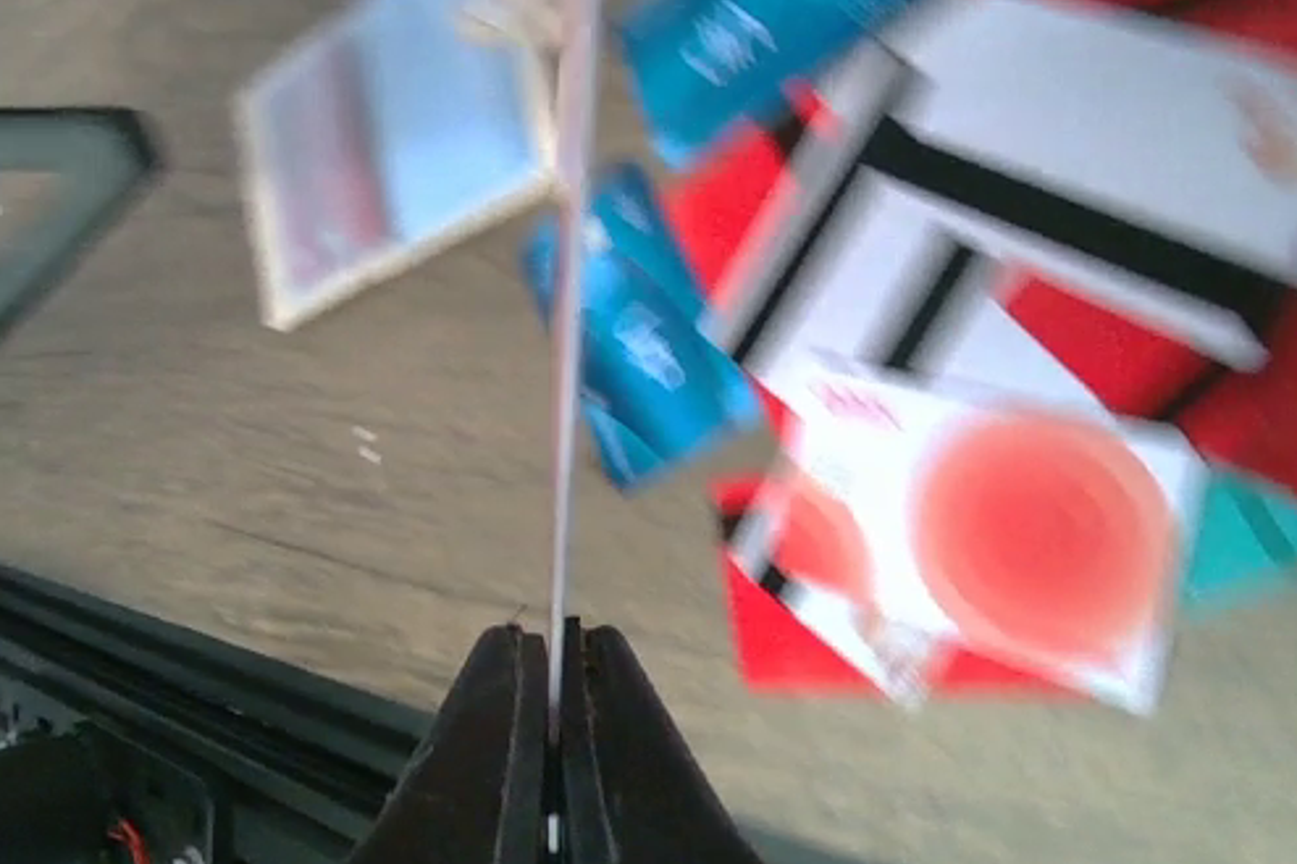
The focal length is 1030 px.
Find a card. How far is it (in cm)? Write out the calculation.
Pixel: (662, 392)
Opposite edges: (585, 243), (691, 454)
Size in the image = √((691 − 585)² + (454 − 243)²) = 236 px
Real size ≈ 7.1 cm
Depth = focal length × real size ÷ size in the image = 1030 × 7.1 ÷ 236 = 31.0 cm
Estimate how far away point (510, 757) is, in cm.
6.8
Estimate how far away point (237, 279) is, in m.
0.432
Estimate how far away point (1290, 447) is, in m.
0.189
